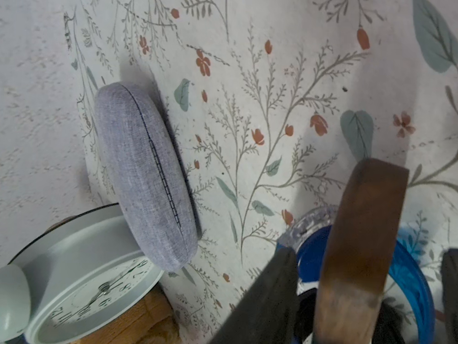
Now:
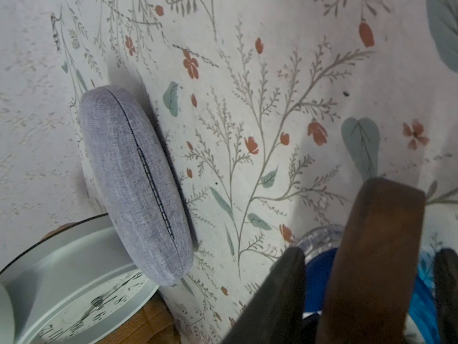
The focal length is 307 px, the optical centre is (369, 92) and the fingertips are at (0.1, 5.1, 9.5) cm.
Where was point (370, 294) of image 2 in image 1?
[362, 242]
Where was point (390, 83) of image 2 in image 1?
[382, 80]
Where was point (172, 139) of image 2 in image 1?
[181, 132]
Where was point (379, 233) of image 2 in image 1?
[371, 197]
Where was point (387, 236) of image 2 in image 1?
[376, 199]
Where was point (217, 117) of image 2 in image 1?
[226, 111]
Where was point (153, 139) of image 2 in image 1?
[163, 133]
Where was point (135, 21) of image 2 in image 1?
[150, 23]
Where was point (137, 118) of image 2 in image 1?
[149, 112]
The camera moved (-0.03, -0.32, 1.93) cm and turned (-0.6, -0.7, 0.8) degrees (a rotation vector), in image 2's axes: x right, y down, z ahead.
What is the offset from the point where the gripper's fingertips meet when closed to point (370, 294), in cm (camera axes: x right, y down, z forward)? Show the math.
In image 1: (362, 242)
Lens distortion: small
Corrected for the turn = (362, 242) rotated by (0.6, 0.7, -0.8) degrees = (368, 238)
Disparity in y = 238 - 294 = -56 px
Pixels from centre = 238 - 92 = 146 px
Depth = (focal length * move down - pixels from centre * move ahead) / disparity = (307 * (-0.32) - 146 * 1.93) / (-56) = (-98.24 - 281.78) / (-56) = -380.02 / (-56) = 6.8 cm
Right of the camera: about 0.0 cm
Down from the camera: about 4.2 cm
From the fingertips = (right, down, depth) - fingertips = (0.0, 4.2, 6.8) - (0.1, 5.1, 9.5) = (-0.1, -0.9, -2.7) cm
Between the fingers? no
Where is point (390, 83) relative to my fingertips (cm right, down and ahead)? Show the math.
In image 1: (382, 80)
Lens distortion: small
Corrected for the turn = (382, 80) rotated by (0.6, 0.7, -0.8) degrees = (386, 77)
Disparity in y = 77 - 83 = -6 px, too small to triangulate
Depth: about 11.1 cm
Right of the camera = (x - centre x) * depth / focal length = (390 - 369) * 11.1 / 307 = 0.8 cm
Down from the camera = (y - centre y) * depth / focal length = (83 - 92) * 11.1 / 307 = -0.3 cm
From the fingertips = (right, down, depth) - fingertips = (0.8, -0.3, 11.1) - (0.1, 5.1, 9.5) = (0.7, -5.4, 1.6) cm
Between the fingers? no
